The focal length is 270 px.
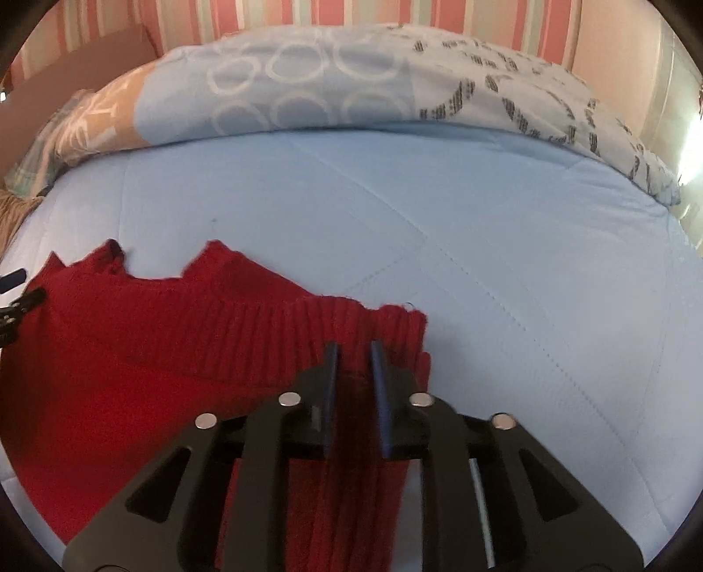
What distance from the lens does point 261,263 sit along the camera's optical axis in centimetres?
19.2

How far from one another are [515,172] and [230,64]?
17.42 inches

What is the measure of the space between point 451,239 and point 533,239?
86mm

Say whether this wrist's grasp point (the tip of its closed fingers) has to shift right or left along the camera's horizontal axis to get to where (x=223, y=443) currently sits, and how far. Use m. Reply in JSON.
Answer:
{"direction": "left", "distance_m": 0.036}

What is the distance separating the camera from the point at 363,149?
0.968 ft

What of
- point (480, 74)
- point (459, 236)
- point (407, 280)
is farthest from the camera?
point (480, 74)

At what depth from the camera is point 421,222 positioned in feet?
0.70

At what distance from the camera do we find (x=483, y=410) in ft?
0.42

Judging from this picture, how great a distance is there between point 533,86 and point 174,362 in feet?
1.78

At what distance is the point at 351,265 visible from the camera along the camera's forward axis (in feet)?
0.62

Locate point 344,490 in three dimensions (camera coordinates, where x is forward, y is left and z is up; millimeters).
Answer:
(81, 3, -80)

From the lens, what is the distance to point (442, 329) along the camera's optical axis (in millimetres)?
159

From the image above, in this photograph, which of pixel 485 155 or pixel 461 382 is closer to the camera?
pixel 461 382

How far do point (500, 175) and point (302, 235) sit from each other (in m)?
0.23

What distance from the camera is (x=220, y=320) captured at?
12.9 cm

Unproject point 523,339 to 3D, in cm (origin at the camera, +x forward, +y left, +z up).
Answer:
(15.1, -11.4, -3.8)

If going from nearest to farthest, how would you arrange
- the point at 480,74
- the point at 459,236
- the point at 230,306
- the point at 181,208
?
the point at 230,306 → the point at 459,236 → the point at 181,208 → the point at 480,74

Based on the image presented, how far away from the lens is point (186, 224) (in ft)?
0.74

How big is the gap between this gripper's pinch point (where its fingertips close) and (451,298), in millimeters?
82

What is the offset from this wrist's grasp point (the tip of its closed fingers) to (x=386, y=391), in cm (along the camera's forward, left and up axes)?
(-4.9, -1.0, 0.2)

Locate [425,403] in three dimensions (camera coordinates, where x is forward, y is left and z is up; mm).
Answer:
(73, -22, -36)

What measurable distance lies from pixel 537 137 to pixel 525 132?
0.079 feet

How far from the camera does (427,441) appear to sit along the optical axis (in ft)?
0.20

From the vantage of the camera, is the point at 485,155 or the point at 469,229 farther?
the point at 485,155

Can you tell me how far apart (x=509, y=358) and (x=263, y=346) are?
0.468 feet

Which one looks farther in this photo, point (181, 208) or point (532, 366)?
point (181, 208)

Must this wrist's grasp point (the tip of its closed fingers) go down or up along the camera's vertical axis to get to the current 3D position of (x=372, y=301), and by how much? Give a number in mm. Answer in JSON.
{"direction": "up", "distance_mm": 24}
